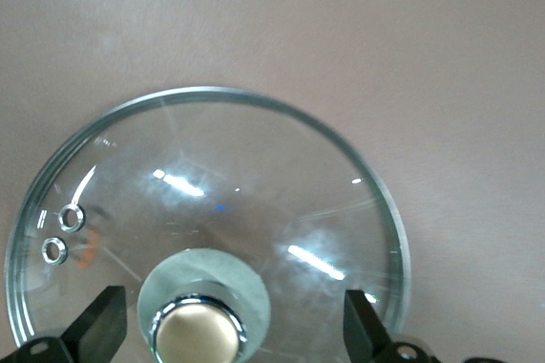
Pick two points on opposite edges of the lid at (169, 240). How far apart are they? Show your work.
Actual size ≈ 24.4 cm
Opposite edges: (10, 240), (405, 240)
Size in pixels = 405 - 10 = 395 px
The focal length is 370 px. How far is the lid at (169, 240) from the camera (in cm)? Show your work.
Depth = focal length * actual size / size in pixels = 370 * 24.4 / 395 = 22.9 cm
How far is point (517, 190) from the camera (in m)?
0.236
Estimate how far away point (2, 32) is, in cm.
21.0
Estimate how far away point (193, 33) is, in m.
0.215
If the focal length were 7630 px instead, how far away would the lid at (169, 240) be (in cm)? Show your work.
Depth = focal length * actual size / size in pixels = 7630 * 24.4 / 395 = 471.3 cm
